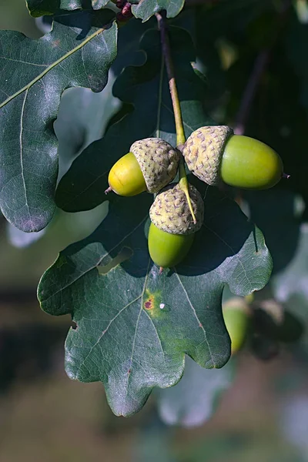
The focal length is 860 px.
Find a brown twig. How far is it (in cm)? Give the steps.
Pixel: (175, 104)
Opposite edges: (160, 11), (194, 222)
Span in the image = sqrt((194 - 160)^2 + (222 - 11)^2) = 214 px
Physical span: about 6.6 cm
Depth = focal length * physical span / span in the image = 860 * 6.6 / 214 = 26.5 cm
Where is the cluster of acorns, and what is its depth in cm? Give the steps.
Pixel: (206, 165)
Opposite edges: (106, 192), (266, 145)
Span in the image = sqrt((266 - 106)^2 + (192 - 145)^2) = 167 px
Physical span: about 4.8 cm
Depth = focal length * physical span / span in the image = 860 * 4.8 / 167 = 24.7 cm
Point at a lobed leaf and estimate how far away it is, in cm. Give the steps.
Pixel: (151, 301)
Opposite edges: (65, 356), (255, 227)
Span in the image = sqrt((255 - 65)^2 + (356 - 227)^2) = 230 px
Physical span: about 7.3 cm
Depth = focal length * physical span / span in the image = 860 * 7.3 / 230 = 27.3 cm
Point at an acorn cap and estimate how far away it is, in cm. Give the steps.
Pixel: (206, 152)
Opposite edges: (200, 179), (212, 126)
Span in the image = sqrt((212 - 200)^2 + (179 - 126)^2) = 54 px
Physical span: about 1.6 cm
Depth = focal length * physical span / span in the image = 860 * 1.6 / 54 = 25.5 cm
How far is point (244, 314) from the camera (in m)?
0.331
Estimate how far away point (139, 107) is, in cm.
29.3
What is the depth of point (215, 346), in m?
0.271
